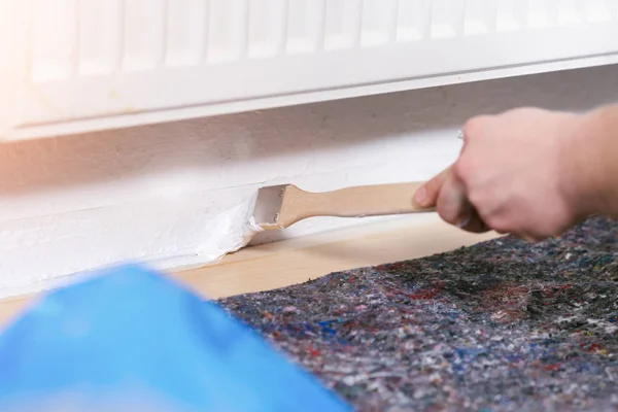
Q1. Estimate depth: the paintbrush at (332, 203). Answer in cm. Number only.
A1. 101.3

